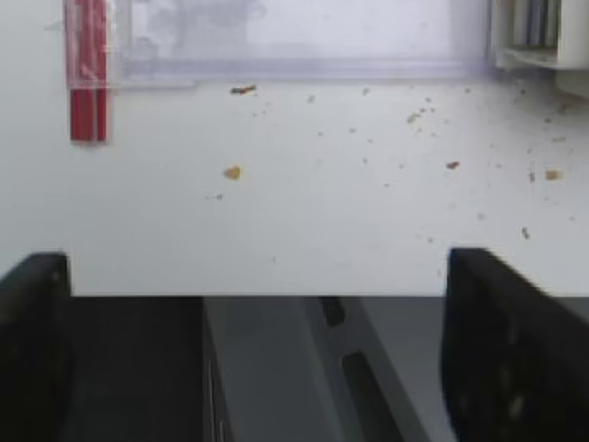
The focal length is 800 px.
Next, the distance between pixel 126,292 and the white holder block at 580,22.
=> ~0.148 m
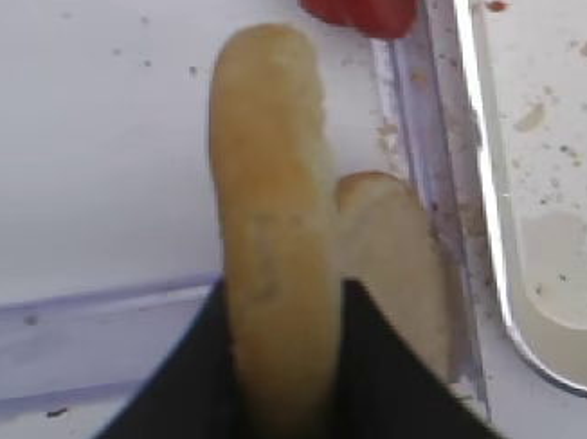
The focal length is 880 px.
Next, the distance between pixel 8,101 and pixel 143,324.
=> ~0.079 m
